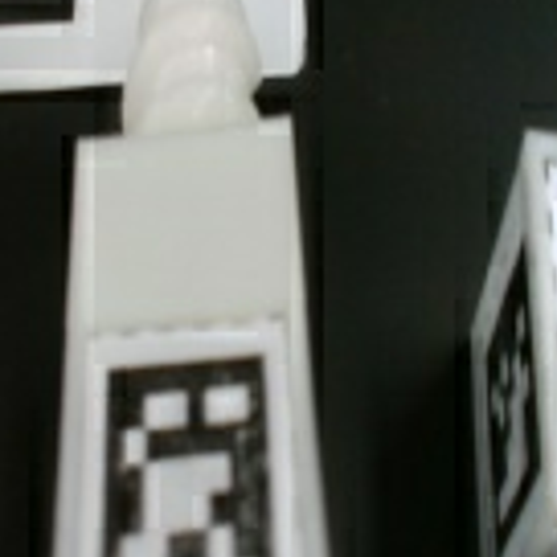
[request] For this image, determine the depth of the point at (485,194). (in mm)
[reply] 126
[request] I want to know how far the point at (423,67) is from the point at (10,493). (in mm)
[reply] 92
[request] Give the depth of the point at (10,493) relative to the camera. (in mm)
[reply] 106
